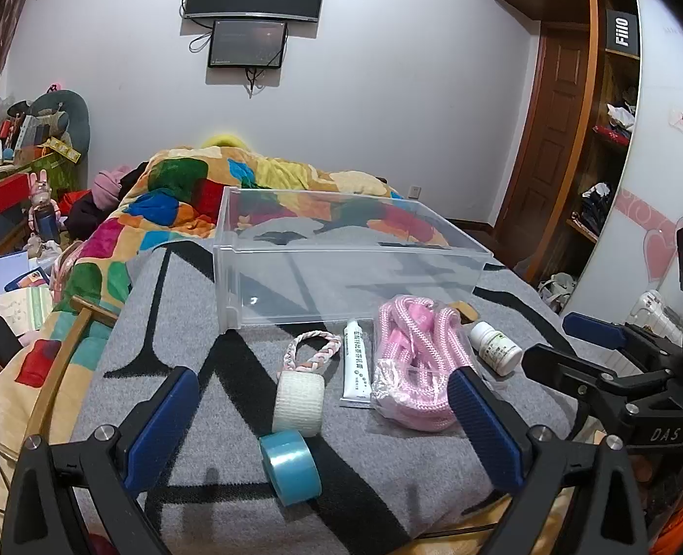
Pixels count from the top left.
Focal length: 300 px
Find a blue tape roll. Give the pixel, then the depth in centimetres.
Answer:
(290,467), 11 cm
Depth estimate for the point at (458,413), please. In centimetres, please.
Answer:
around 10 cm
